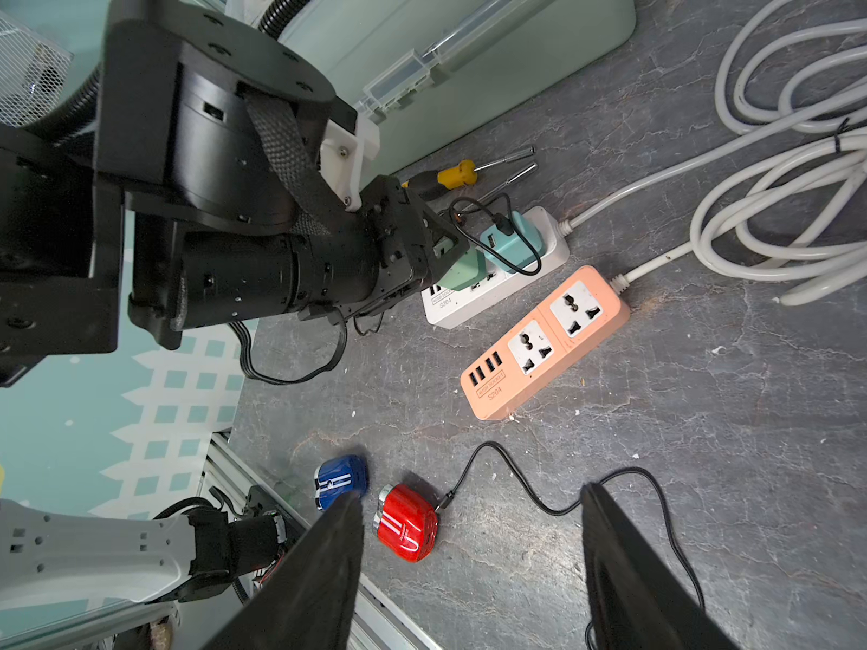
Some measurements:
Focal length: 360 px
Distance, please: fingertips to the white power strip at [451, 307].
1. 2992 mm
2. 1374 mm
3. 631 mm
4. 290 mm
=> 4
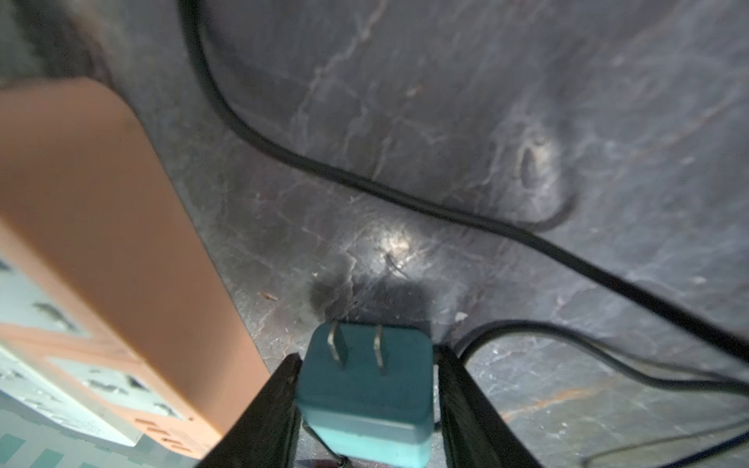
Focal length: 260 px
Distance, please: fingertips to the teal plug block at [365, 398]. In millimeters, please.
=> 19 mm
